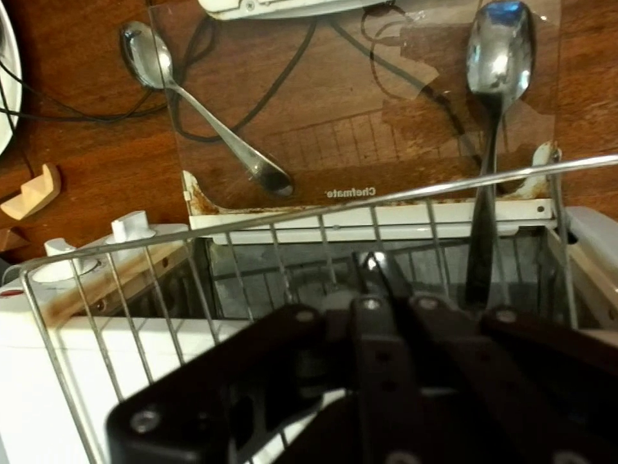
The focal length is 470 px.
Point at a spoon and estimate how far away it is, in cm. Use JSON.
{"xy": [263, 169], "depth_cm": 40.0}
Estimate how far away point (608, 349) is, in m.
0.107
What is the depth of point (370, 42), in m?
0.349
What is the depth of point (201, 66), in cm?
38.9
